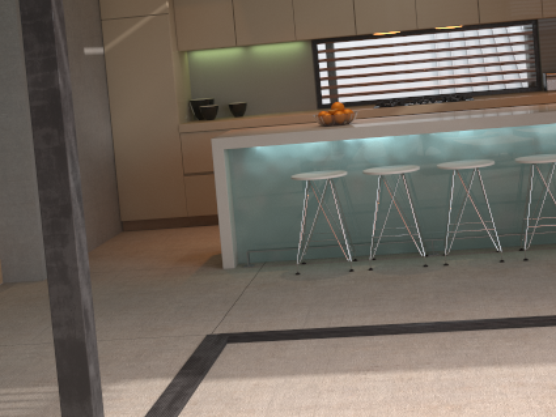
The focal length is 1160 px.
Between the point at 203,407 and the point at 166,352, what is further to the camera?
the point at 166,352

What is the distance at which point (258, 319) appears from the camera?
6.38 metres

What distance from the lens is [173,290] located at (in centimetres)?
737

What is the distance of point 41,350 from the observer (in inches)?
240

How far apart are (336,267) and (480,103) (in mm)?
2629

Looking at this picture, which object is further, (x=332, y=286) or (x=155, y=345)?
(x=332, y=286)

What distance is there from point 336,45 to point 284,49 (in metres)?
0.49

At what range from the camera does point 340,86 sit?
1049cm

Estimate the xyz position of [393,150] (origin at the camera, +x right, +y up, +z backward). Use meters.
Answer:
(0.78, 0.39, -7.87)

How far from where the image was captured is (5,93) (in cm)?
800

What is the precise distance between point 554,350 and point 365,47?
5520mm

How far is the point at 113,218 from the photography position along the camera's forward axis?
9931mm

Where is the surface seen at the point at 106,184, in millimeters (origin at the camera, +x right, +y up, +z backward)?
(-1452, 202, -9797)

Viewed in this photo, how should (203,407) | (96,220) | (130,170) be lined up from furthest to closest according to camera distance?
1. (130,170)
2. (96,220)
3. (203,407)

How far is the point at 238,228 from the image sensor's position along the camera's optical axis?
26.5ft

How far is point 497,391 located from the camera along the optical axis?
4.81m

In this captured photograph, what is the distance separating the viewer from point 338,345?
5.75 meters

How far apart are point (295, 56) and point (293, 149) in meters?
2.58

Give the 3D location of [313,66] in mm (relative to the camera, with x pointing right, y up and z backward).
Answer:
(319, 1287, -10369)

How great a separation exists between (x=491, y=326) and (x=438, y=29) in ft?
16.3

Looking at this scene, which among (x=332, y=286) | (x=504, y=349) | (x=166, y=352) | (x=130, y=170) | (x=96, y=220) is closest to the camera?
(x=504, y=349)

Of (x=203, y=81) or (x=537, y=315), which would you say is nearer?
(x=537, y=315)

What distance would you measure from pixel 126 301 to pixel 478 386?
9.49 feet
